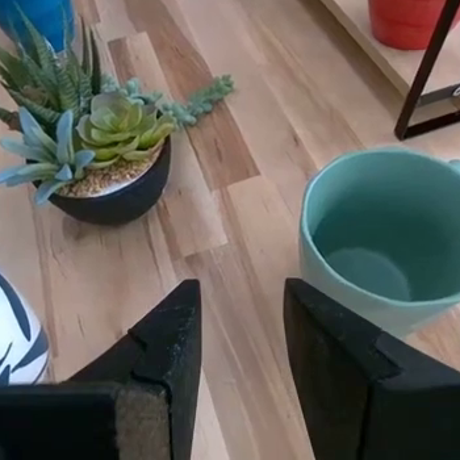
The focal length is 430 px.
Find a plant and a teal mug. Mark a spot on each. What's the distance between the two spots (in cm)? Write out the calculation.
Plant: at (93, 138), depth ~ 27.2 cm
Teal mug: at (398, 237), depth ~ 26.1 cm
Gap across the image ~ 20.0 cm
Depth gap = 27.2 - 26.1 = 1.1 cm
Straight-line distance = sqrt(gap across the image**2 + depth gap**2) = sqrt(20.0**2 + 1.1**2) = 20.0 cm
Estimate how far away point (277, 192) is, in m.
0.330
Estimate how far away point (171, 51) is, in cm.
43.5
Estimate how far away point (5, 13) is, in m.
0.399
